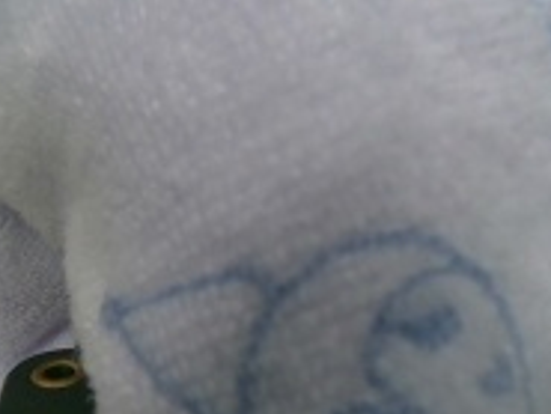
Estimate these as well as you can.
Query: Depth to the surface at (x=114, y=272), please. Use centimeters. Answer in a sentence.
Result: In this image, the depth of the surface at (x=114, y=272) is roughly 5.9 cm.
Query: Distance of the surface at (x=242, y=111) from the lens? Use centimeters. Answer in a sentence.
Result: Measured from the camera, the surface at (x=242, y=111) is 5.6 cm away.
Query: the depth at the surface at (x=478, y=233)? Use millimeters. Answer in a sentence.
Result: The surface at (x=478, y=233) sits 56 mm from the camera.
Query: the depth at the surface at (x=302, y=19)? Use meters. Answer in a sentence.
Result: The camera is separated from the surface at (x=302, y=19) by 0.056 m.
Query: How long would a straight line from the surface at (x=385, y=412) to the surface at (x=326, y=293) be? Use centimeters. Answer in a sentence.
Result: The direct distance between the surface at (x=385, y=412) and the surface at (x=326, y=293) works out to 1.1 cm.
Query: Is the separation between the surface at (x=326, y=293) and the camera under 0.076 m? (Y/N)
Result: Y
